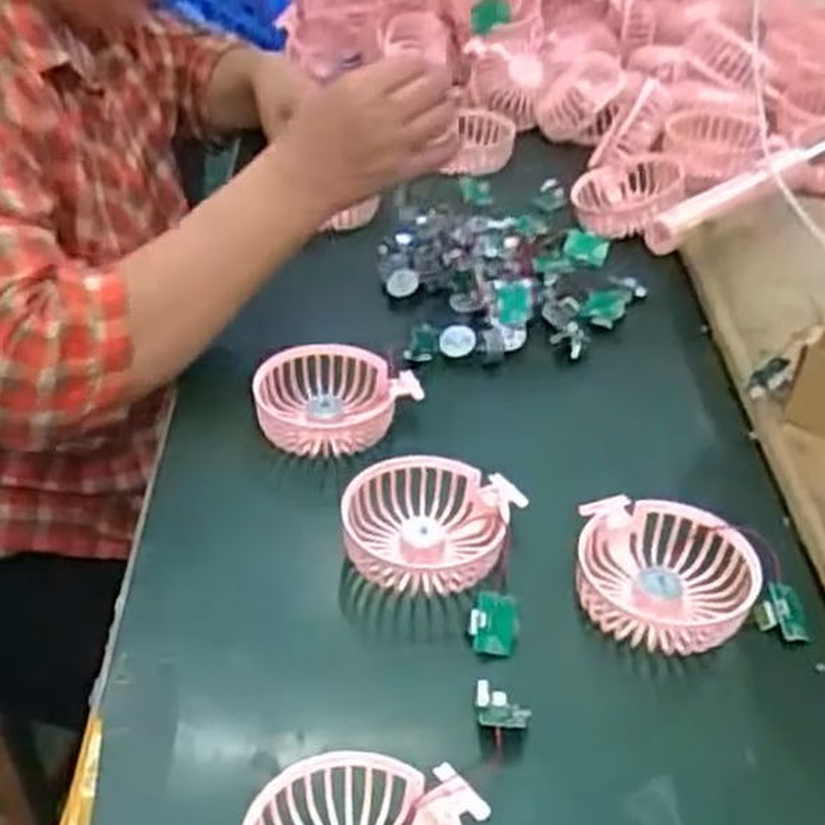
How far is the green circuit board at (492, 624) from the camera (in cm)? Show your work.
Opposite edges: (492, 591), (492, 658)
Real span ≈ 3.5 cm
Span in the image = 658 - 591 = 67 px
Focal length ≈ 1020 px
Distance from the camera = focal length * real span / span in the image = 1020 * 3.5 / 67 = 53.3 cm
